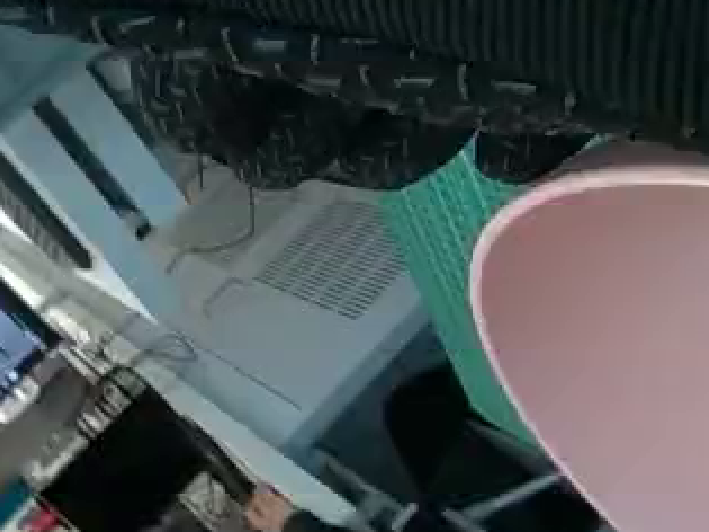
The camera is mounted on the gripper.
(1) I want to know how far the spot at <516, 71> is from the camera.
Solution: 0.062 m.
(2) distance from camera to the spot at <588, 330>?
Solution: 0.171 m.
(3) What's the straight distance from the spot at <606, 429> over to the spot at <588, 330>?
Solution: 0.029 m.
(4) Can you tell how far the spot at <539, 104> is from the camera?
Solution: 0.064 m.
(5) Which is more close to camera, the spot at <230, 127> or the spot at <606, 429>?
Solution: The spot at <230, 127>.
(6) Estimate the true distance between the spot at <599, 325> and the spot at <187, 50>.
Solution: 0.118 m.
(7) Which one is closer to the lens, the spot at <599, 325> or the spot at <187, 50>, in this image?
Solution: The spot at <187, 50>.
